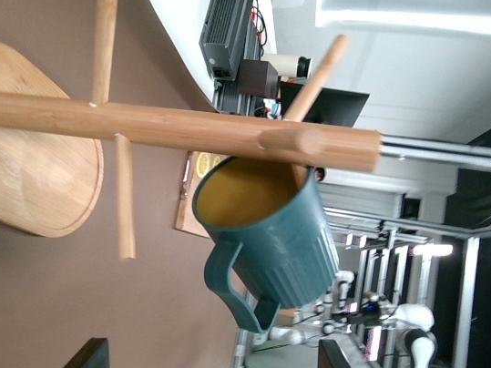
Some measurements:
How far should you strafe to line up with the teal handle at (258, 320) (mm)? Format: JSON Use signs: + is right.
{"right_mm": 24}
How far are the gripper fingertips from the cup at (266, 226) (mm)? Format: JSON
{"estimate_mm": 68}
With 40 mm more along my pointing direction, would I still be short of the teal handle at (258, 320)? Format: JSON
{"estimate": true}
